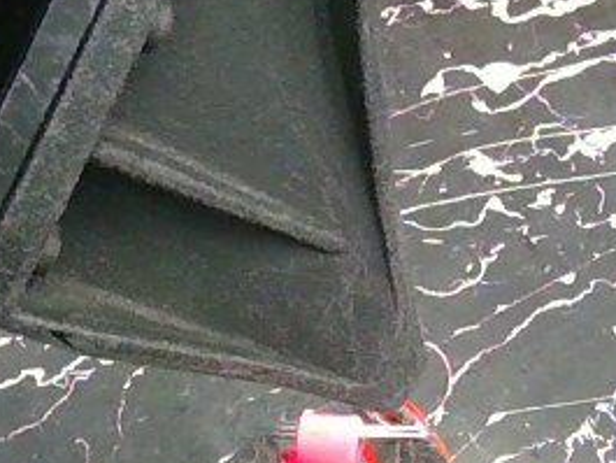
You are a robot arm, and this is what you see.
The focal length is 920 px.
The camera is separated from the point at (33, 233) by 10.2 cm.
The depth at the point at (198, 257) is 12.7 cm.
The point at (282, 336) appears at a camera distance of 13.8 cm.
